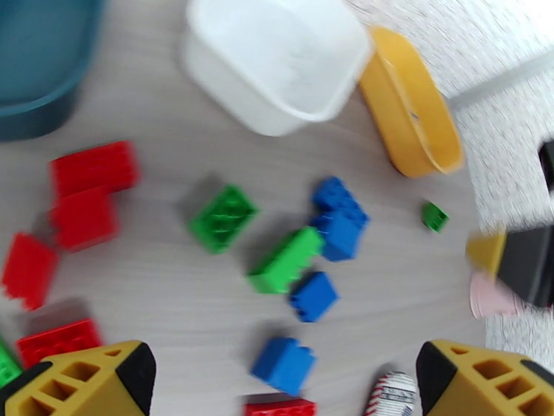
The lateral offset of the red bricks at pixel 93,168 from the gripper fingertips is 12.7 cm left.
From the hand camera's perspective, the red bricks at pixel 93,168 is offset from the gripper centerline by 3.0 cm up.
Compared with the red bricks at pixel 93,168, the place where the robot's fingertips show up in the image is lower.
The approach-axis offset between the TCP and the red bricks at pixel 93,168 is 12.2 cm.
